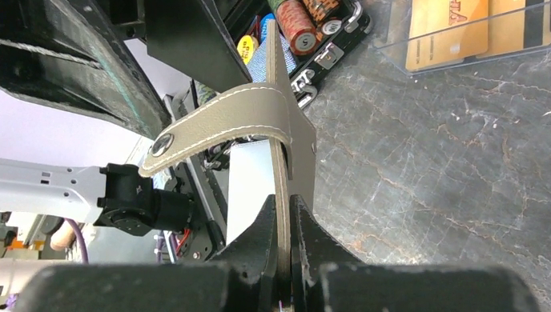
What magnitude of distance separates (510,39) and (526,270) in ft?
0.60

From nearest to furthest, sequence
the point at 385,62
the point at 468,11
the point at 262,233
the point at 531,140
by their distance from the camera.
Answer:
the point at 262,233
the point at 531,140
the point at 468,11
the point at 385,62

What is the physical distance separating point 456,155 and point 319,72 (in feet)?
0.62

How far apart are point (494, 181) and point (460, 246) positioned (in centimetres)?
5.9

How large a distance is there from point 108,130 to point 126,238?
23.8 cm

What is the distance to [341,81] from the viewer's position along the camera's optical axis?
1.350 feet

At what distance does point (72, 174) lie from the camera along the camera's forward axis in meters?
0.44

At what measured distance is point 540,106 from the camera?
0.26 m

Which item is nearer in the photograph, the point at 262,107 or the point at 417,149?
the point at 262,107

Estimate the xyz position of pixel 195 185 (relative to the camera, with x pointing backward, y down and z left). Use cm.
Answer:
(-58.2, 4.9, 13.3)

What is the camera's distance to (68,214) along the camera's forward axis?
0.44m

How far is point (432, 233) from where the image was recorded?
11.49 inches

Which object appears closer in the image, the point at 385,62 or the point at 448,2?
the point at 448,2

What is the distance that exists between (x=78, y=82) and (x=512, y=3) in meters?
0.33

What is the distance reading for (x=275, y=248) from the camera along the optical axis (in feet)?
0.29

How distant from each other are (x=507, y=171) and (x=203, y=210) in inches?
16.19

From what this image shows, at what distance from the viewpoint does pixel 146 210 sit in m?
0.48

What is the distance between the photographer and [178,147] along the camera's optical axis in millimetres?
111

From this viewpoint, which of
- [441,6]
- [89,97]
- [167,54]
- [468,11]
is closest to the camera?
[89,97]

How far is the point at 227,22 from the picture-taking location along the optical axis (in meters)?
0.57

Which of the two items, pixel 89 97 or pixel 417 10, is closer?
pixel 89 97

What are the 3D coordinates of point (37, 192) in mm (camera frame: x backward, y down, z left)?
(-413, 43, 278)

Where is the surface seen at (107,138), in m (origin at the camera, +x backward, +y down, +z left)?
(-0.781, -0.040, 0.371)
